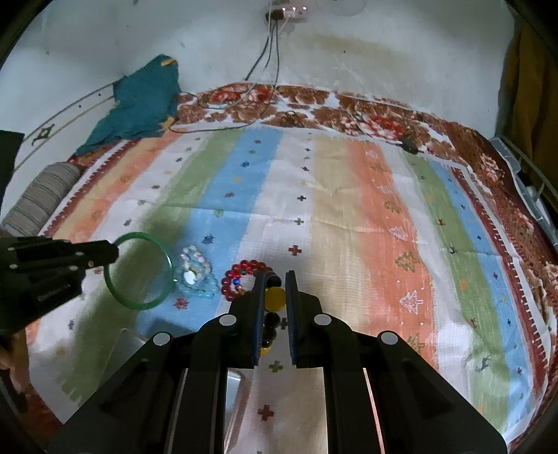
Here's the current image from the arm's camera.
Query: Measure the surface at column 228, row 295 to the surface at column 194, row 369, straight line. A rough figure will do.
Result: Around 9 inches.
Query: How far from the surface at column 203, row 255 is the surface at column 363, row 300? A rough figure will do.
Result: Around 10 inches.
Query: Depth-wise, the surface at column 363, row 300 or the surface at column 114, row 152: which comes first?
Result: The surface at column 363, row 300.
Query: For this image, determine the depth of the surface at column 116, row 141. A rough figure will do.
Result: Around 25 inches.
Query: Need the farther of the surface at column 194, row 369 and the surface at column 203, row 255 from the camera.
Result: The surface at column 203, row 255.
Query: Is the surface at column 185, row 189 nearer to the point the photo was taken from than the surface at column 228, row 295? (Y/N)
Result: N.
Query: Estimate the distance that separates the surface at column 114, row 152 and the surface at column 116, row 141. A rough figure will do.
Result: Around 4 inches.
